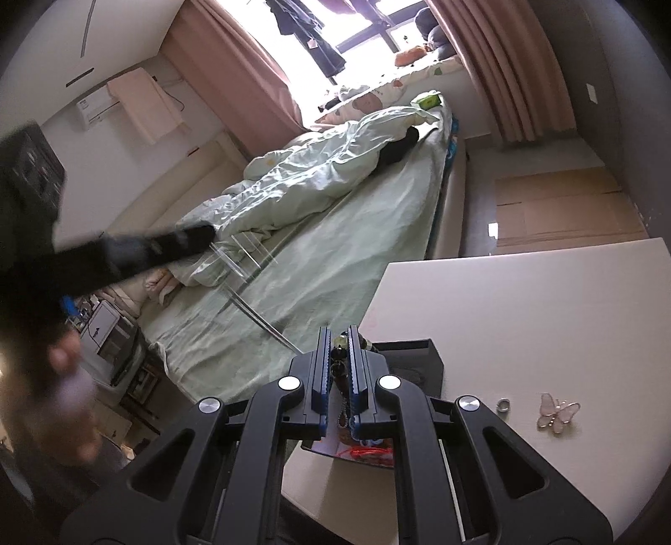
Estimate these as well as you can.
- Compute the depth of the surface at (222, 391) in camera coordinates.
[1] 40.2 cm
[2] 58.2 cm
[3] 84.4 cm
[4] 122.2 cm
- 1
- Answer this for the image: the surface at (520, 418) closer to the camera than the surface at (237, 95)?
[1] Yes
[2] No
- 1
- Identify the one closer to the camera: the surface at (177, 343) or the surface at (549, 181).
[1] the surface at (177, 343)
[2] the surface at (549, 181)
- 1
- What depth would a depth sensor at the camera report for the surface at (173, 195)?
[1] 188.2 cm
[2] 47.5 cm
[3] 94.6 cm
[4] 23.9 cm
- 1
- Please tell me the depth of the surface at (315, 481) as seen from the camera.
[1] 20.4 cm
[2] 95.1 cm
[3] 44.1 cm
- 1
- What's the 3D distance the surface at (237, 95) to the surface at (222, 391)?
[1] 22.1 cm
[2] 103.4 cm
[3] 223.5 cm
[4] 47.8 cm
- 3
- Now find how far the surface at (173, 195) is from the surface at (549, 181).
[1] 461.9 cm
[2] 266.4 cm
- 2
